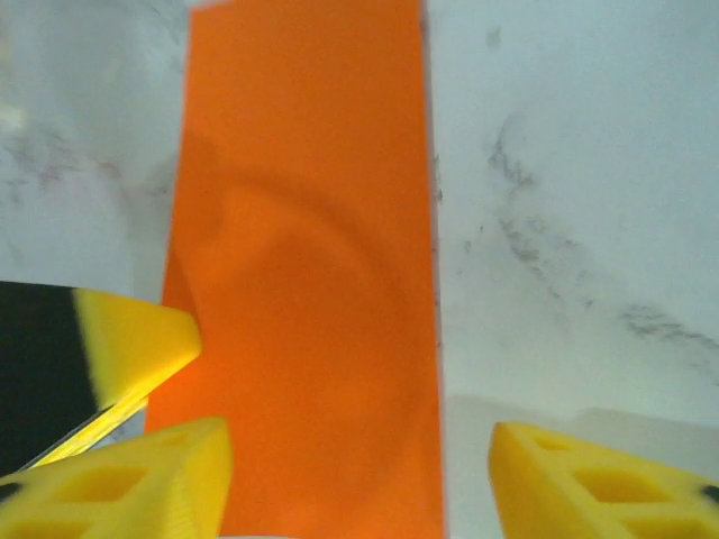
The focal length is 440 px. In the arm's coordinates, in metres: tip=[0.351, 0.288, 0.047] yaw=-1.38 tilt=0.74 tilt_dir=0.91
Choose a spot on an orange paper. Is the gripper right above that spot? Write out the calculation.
Orange paper: pixel (300, 268)
Where the gripper would land: (426, 414)
Offset right in the image: about -0.043 m
Offset up in the image: about 0.043 m
Image right, in the arm's axes = (cos(yaw), sin(yaw)) = (cos(-1.38), sin(-1.38)) = (0.190, -0.982)
Image up, in the arm's axes = (-sin(yaw), cos(yaw)) = (0.982, 0.190)
Move = offset right * image right + offset up * image up = -0.043 * (0.190, -0.982) + 0.043 * (0.982, 0.190) = (0.034, 0.050) m
Goal = tip + move = (0.351, 0.288) + (0.034, 0.050) = (0.385, 0.338) m
Distance to move = sqrt(0.034^2 + 0.050^2) = 0.060 m
Lined up (within 0.02 m)? 0.060 >= 0.02, so no
